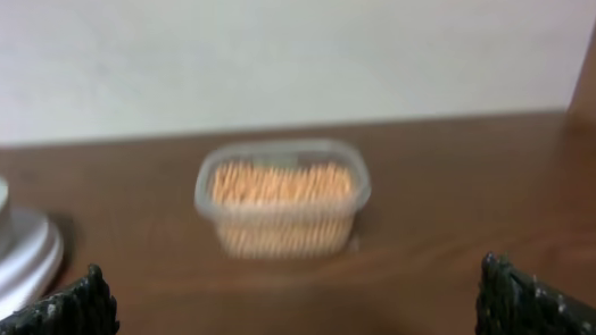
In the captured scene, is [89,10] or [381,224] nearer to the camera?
[381,224]

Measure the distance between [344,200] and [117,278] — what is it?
0.219 m

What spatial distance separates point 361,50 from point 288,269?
15.01 inches

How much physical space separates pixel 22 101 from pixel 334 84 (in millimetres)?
489

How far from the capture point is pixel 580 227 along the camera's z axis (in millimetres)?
383

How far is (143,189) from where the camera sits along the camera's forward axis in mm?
465

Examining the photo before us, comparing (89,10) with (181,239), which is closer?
(181,239)

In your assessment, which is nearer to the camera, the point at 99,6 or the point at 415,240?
the point at 415,240

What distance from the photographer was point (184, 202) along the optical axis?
17.21 inches

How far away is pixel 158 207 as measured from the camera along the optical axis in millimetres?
431

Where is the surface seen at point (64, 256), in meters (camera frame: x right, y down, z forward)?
(-0.235, 0.089, 0.360)

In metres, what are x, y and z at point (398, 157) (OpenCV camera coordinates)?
(0.142, -0.014, 0.526)

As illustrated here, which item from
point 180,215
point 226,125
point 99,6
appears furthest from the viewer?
point 226,125

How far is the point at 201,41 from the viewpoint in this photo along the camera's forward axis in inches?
21.39

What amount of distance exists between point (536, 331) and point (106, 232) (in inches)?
16.17

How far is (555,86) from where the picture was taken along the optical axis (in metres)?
0.649

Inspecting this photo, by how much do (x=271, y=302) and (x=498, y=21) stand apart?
0.553 m

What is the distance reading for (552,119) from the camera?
62.6cm

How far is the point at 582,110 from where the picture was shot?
64.2cm

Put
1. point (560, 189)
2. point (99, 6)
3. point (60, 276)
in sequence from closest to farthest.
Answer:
point (60, 276), point (560, 189), point (99, 6)

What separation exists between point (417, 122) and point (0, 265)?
0.583 m

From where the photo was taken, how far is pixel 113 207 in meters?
0.431

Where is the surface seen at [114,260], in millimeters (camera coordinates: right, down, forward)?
(-180, 91, 354)
